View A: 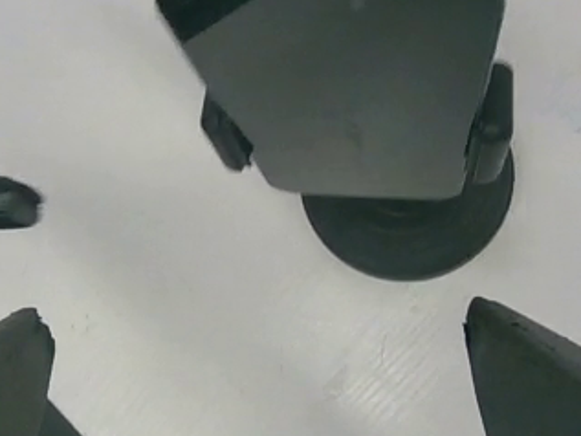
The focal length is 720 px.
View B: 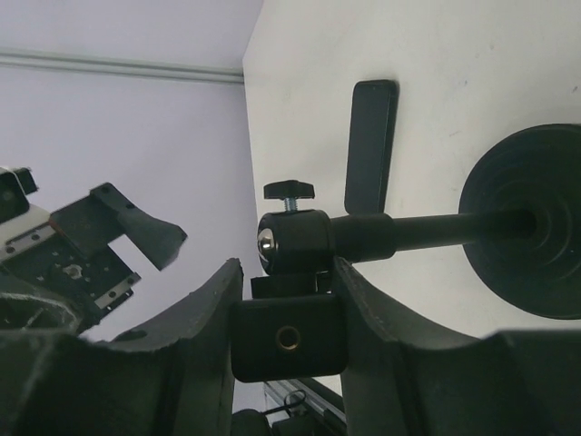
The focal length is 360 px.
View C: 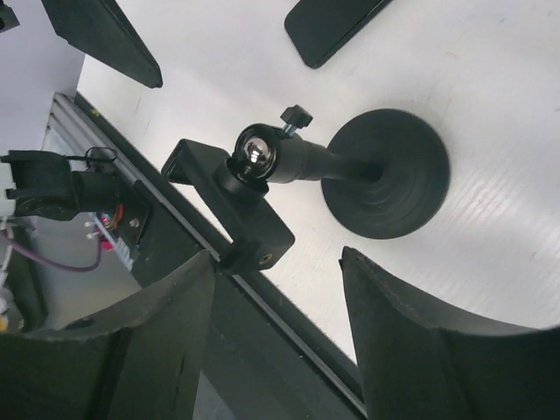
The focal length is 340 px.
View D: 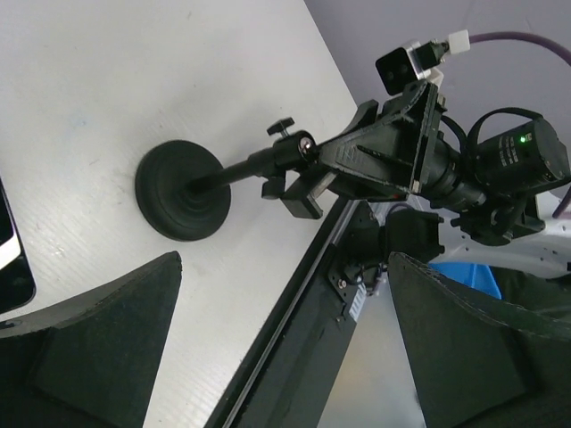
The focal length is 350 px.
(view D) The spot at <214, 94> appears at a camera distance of 0.437 metres.
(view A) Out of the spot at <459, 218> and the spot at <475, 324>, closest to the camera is the spot at <475, 324>.
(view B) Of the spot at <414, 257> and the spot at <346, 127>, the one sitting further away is the spot at <346, 127>.
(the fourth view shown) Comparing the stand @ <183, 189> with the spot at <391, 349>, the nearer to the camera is the stand @ <183, 189>.
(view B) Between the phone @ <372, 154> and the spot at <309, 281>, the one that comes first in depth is the spot at <309, 281>.
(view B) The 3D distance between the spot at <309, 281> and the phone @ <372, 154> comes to 0.249 metres.
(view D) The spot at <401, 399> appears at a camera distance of 0.668 metres.
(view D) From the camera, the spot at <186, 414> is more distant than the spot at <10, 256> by 0.087 metres.
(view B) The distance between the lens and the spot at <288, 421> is 0.544 metres.
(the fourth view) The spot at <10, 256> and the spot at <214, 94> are 0.281 metres apart.
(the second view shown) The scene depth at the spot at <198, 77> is 0.883 metres.
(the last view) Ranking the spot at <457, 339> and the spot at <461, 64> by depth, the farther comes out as the spot at <461, 64>.
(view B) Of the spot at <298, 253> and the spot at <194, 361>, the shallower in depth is the spot at <194, 361>.
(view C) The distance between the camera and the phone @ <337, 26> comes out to 0.314 metres.
